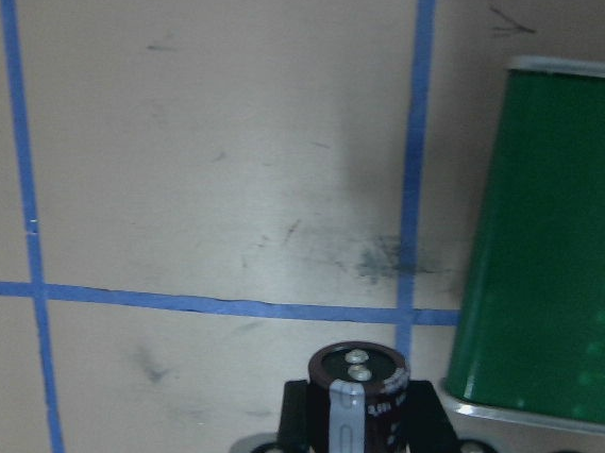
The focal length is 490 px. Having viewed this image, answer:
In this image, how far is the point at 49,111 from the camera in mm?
308

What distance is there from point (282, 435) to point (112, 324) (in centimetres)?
24.3

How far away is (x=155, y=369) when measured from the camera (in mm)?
336

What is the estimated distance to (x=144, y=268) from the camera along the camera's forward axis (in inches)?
12.64

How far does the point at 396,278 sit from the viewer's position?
0.295 m

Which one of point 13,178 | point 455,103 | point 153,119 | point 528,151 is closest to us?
point 528,151

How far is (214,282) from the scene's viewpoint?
315mm

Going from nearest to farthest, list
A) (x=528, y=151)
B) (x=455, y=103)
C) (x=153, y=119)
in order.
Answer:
(x=528, y=151) < (x=455, y=103) < (x=153, y=119)

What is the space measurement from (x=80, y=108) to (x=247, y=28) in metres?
0.114

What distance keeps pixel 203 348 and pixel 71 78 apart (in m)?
0.187

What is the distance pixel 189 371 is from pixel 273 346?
0.062m

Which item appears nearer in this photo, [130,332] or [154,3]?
[154,3]

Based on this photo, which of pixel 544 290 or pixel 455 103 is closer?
pixel 544 290

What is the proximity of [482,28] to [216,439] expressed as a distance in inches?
12.12

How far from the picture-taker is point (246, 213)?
0.302 m

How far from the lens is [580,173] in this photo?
0.201m

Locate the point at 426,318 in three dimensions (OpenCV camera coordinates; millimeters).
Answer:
(76, 56, 297)

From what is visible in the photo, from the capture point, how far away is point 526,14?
0.828ft

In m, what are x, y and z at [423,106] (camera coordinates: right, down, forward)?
(0.067, -0.066, 0.270)

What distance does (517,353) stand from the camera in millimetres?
220

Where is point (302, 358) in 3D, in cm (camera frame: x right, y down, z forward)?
(0.0, 8.6, 31.7)

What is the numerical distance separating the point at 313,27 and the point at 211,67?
0.063 metres

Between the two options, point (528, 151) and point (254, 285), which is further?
point (254, 285)
